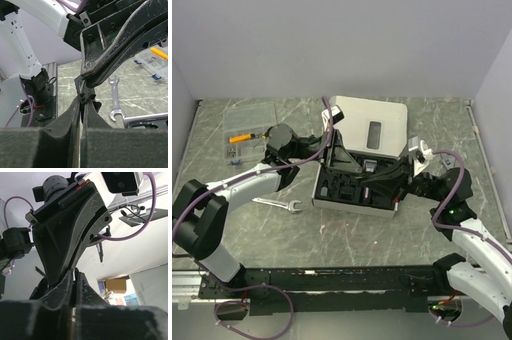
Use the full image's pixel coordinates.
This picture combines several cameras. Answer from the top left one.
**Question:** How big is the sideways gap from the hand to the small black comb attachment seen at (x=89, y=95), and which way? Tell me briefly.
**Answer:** That's 0.6 centimeters right.

